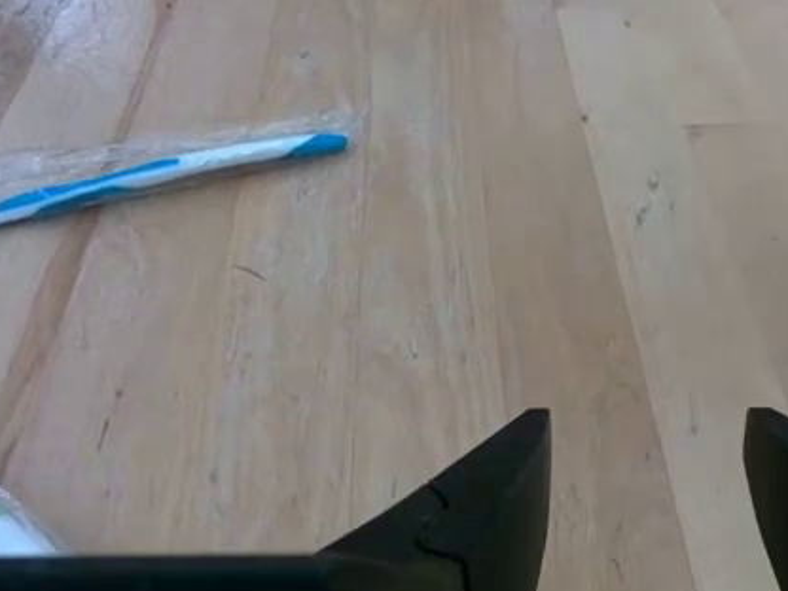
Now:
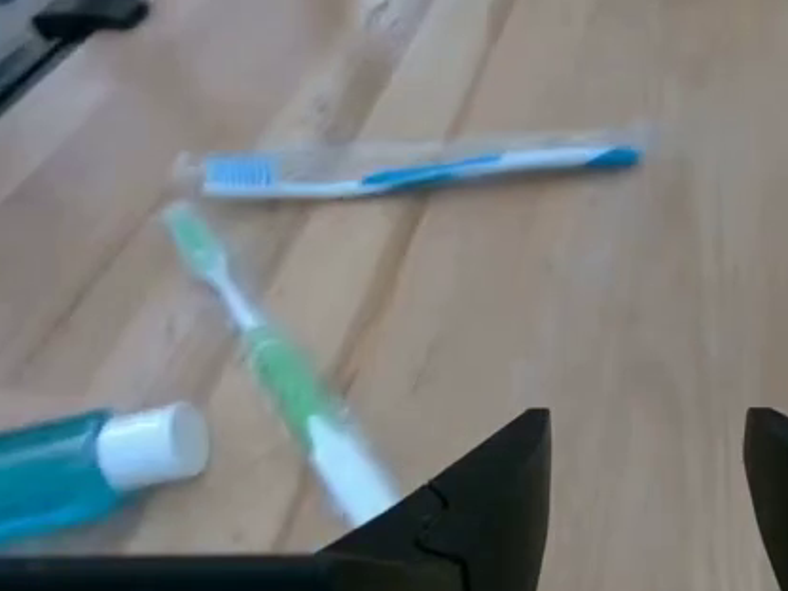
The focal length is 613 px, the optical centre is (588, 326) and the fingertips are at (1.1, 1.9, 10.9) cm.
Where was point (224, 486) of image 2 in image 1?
out of view
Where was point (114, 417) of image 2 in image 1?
out of view
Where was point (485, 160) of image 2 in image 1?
[162, 164]
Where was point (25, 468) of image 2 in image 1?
out of view
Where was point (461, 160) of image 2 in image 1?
[130, 167]
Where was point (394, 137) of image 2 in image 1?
[41, 147]
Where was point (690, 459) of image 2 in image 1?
[434, 445]
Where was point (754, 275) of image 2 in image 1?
[481, 247]
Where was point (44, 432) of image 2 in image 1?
out of view
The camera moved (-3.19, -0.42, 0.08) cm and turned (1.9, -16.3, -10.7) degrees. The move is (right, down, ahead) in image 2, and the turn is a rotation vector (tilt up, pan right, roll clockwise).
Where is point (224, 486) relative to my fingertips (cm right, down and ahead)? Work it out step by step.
Same point in image 1: out of view, so can't triangulate
Estimated depth ≈ 18.6 cm
Right of the camera ≈ -11.2 cm
Down from the camera ≈ 4.9 cm
From the fingertips = (right, down, depth) - fingertips = (-11.2, 4.9, 18.6) - (1.1, 1.9, 10.9) = (-12.3, 3.0, 7.7) cm
Between the fingers? no
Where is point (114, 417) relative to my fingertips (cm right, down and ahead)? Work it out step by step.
Same point in image 1: out of view, so can't triangulate
Estimated depth ≈ 18.0 cm
Right of the camera ≈ -14.1 cm
Down from the camera ≈ 2.7 cm
From the fingertips = (right, down, depth) - fingertips = (-14.1, 2.7, 18.0) - (1.1, 1.9, 10.9) = (-15.2, 0.8, 7.1) cm
Between the fingers? no
